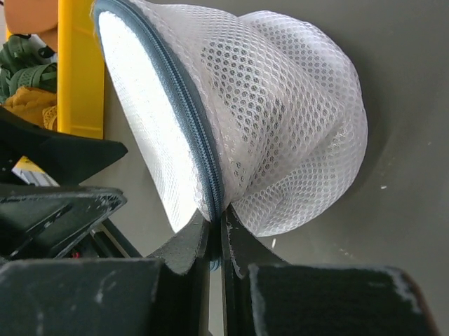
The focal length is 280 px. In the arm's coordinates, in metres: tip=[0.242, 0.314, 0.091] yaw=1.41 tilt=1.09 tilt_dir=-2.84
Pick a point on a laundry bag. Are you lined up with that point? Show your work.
Laundry bag: at (243, 110)
Where the gripper would land if it went straight down: (285, 200)
Offset right in the picture ≈ 0.028 m (measured in the arm's xy plane; from this camera angle, the point appears left of the landing spot)
Offset up in the picture ≈ 0.045 m
Picture right, in the arm's axes = (cos(yaw), sin(yaw)) = (cos(1.41), sin(1.41)) = (0.160, 0.987)
Picture up, in the arm's axes = (-sin(yaw), cos(yaw)) = (-0.987, 0.160)
Move = offset right × picture right + offset up × picture up = 0.028 × (0.160, 0.987) + 0.045 × (-0.987, 0.160) = (-0.040, 0.035) m
Target = tip + move = (0.242, 0.314) + (-0.040, 0.035) = (0.202, 0.349) m
Length of the move = √((-0.040)² + 0.035²) = 0.053 m
Lined up (within 0.02 m)? 0.053 ≥ 0.02, so no
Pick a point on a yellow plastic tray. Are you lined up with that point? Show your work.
Yellow plastic tray: at (80, 59)
Where the gripper would land if it went straight down: (285, 200)
Offset right in the picture ≈ -0.257 m
Offset up in the picture ≈ 0.167 m
Picture right, in the arm's axes = (cos(yaw), sin(yaw)) = (cos(1.41), sin(1.41)) = (0.160, 0.987)
Picture up, in the arm's axes = (-sin(yaw), cos(yaw)) = (-0.987, 0.160)
Move = offset right × picture right + offset up × picture up = -0.257 × (0.160, 0.987) + 0.167 × (-0.987, 0.160) = (-0.206, -0.227) m
Target = tip + move = (0.242, 0.314) + (-0.206, -0.227) = (0.036, 0.087) m
Length of the move = √((-0.206)² + (-0.227)²) = 0.307 m
Lined up (within 0.02 m)? 0.307 ≥ 0.02, so no
